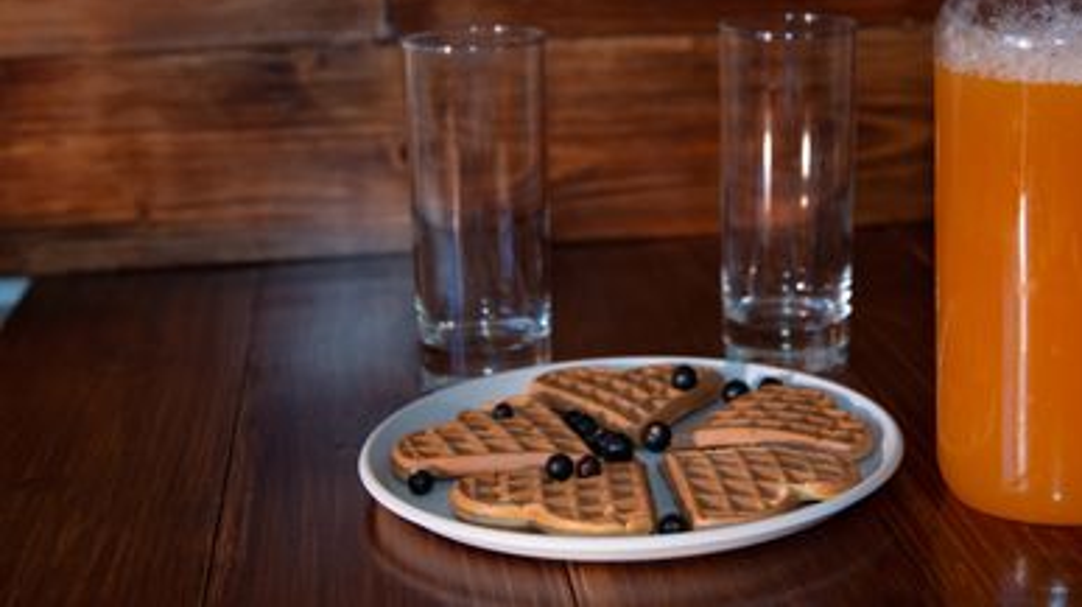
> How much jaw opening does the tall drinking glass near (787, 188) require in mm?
Approximately 59 mm.
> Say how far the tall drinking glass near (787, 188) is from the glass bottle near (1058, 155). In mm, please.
Approximately 238 mm.
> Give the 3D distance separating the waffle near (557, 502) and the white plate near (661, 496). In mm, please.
Approximately 50 mm.
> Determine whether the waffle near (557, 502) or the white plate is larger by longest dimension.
The white plate.
